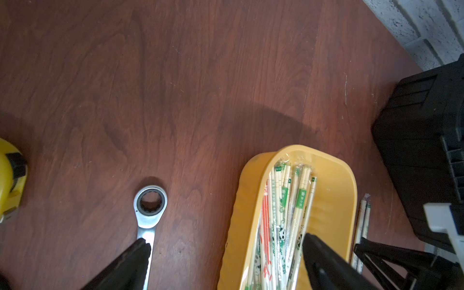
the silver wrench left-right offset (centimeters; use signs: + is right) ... -8
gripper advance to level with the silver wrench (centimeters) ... 5
